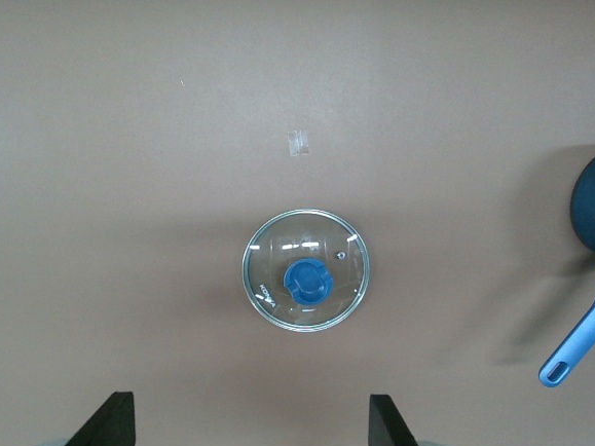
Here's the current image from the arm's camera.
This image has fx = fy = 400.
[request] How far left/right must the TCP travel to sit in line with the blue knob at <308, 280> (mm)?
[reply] 47 mm to the right.
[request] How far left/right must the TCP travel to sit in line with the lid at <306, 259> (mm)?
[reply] 47 mm to the right.
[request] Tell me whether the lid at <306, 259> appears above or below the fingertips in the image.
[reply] Above.
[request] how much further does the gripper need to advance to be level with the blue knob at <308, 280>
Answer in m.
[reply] 0.329 m.
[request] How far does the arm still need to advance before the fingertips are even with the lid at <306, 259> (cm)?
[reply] 37.5 cm.
